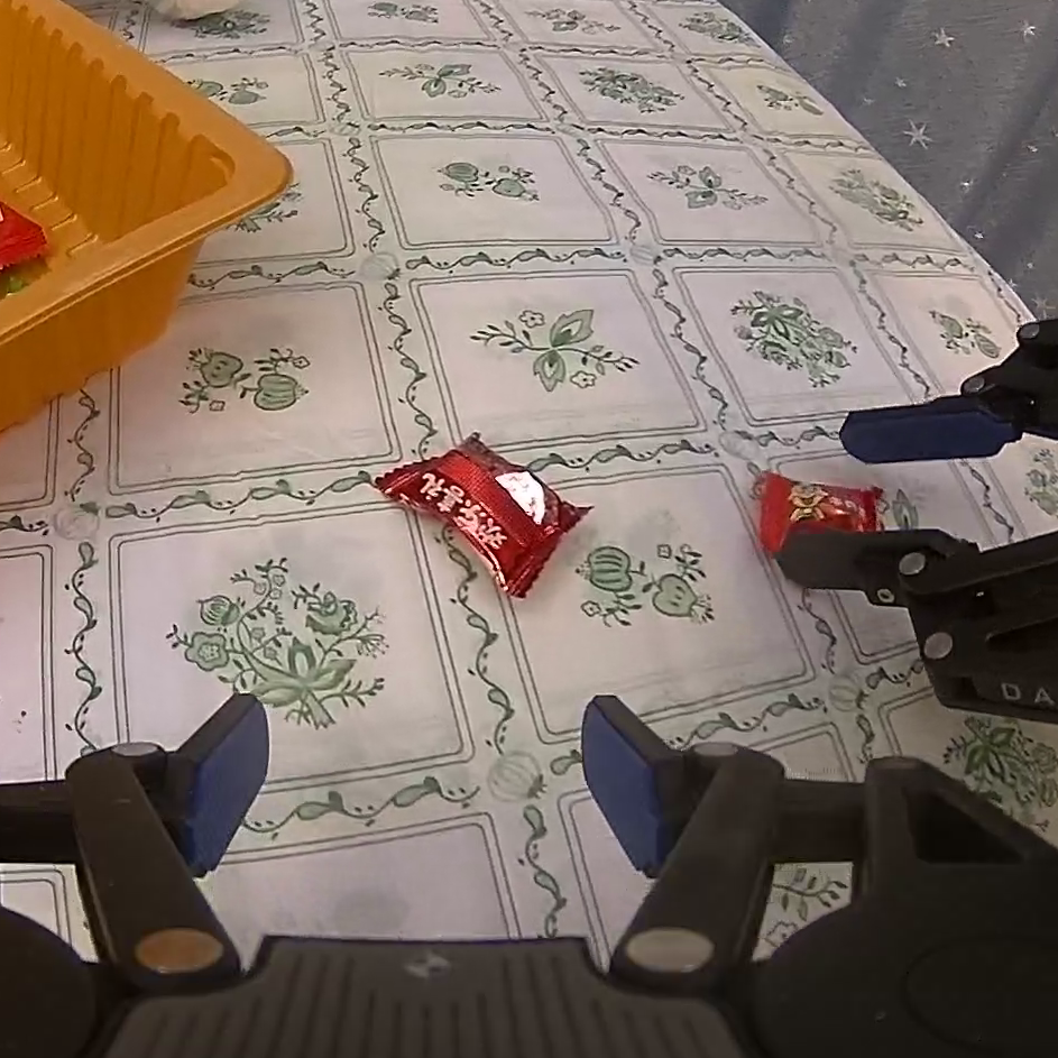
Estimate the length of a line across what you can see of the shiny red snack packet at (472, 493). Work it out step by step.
Actual size ≈ 4.2 cm
Opposite edges: (427, 459), (550, 553)
Apparent size = √((550 − 427)² + (553 − 459)²) = 155 px
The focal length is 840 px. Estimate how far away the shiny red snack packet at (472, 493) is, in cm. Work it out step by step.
Distance from the camera = focal length × actual size / apparent size = 840 × 4.2 / 155 = 22.8 cm
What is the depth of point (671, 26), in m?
0.436
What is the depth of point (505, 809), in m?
0.187
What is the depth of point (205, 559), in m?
0.214
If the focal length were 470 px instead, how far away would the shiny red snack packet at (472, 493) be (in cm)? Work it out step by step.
Distance from the camera = focal length × actual size / apparent size = 470 × 4.2 / 155 = 12.7 cm
